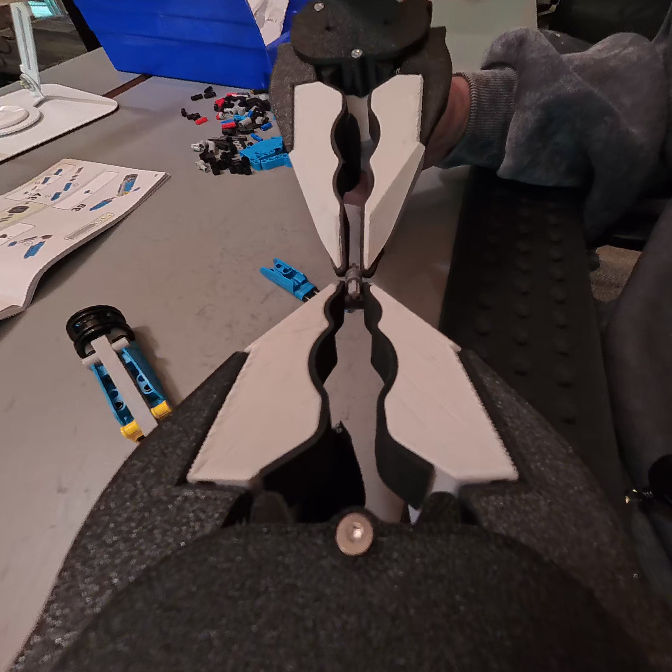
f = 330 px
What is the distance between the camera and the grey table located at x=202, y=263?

280 millimetres

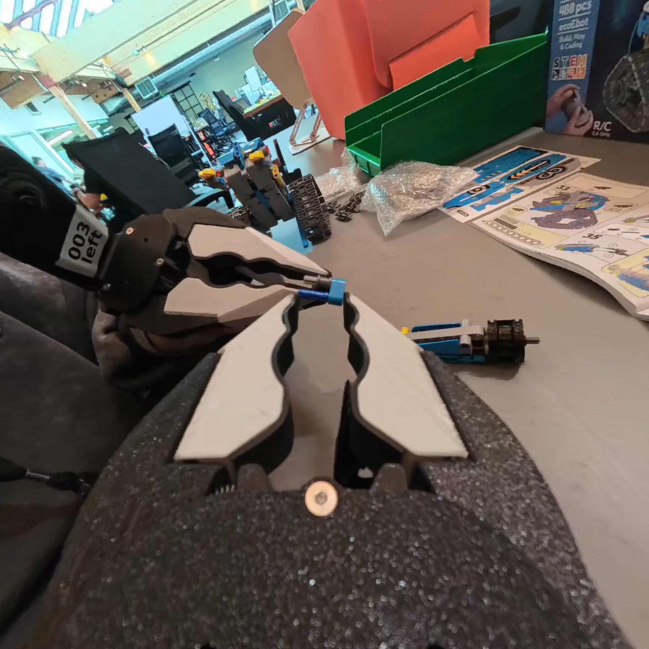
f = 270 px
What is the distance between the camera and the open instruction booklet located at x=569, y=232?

250 millimetres

